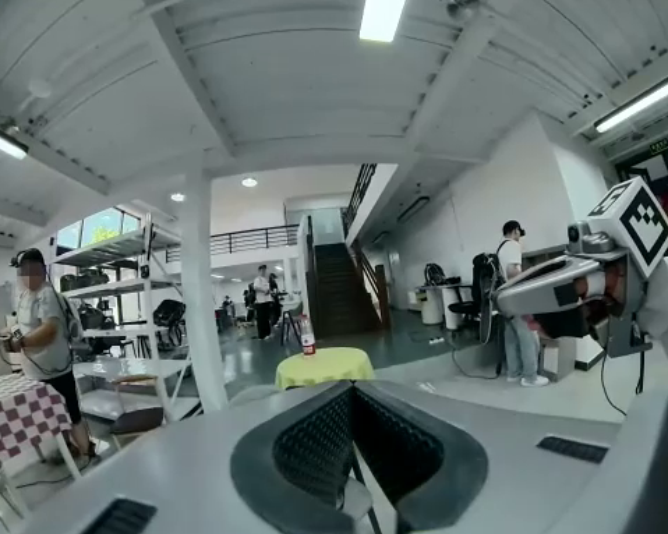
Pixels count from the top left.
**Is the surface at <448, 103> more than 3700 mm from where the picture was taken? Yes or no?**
No

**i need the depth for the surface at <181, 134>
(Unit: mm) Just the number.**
1693

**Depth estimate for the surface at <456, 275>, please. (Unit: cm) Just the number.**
330.9

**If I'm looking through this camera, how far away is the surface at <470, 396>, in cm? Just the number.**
154.1

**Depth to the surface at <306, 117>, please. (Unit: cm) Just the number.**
182.6

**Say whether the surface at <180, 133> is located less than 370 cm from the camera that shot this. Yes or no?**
Yes

